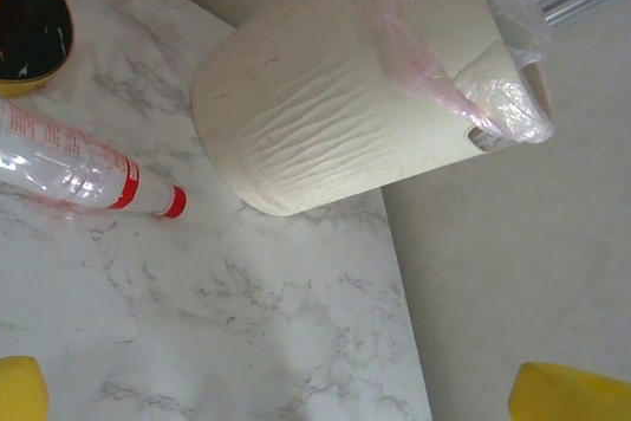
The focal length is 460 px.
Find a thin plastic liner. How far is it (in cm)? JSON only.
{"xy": [499, 64], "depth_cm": 32.8}
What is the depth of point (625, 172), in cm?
64.8
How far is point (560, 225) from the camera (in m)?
0.69
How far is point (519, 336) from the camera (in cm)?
71.6
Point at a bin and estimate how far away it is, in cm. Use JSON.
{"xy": [333, 99], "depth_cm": 40.0}
